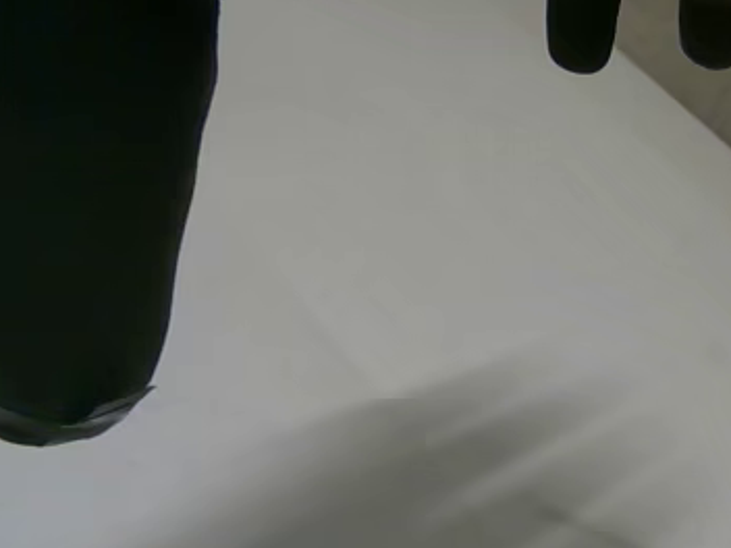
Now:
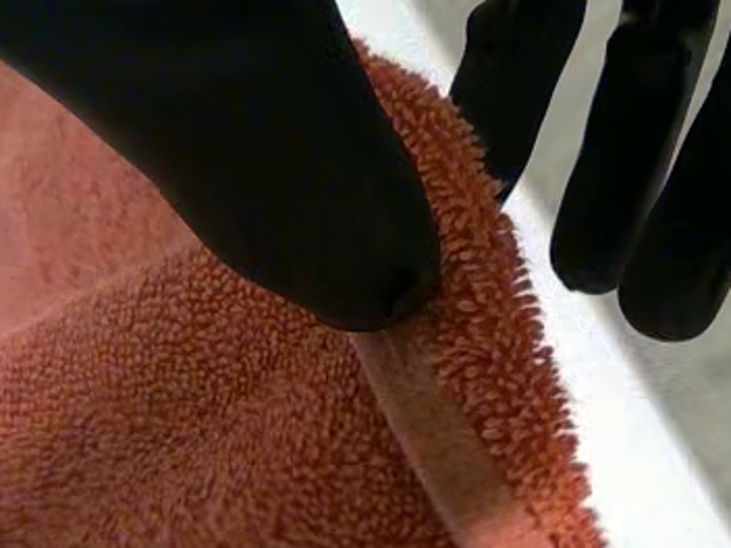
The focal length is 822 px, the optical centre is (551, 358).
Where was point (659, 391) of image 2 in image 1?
out of view
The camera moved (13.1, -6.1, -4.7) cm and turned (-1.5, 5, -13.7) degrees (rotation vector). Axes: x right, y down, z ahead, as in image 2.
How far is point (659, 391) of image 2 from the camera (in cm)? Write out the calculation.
In image 1: out of view, so can't triangulate
Depth ≈ 75.3 cm
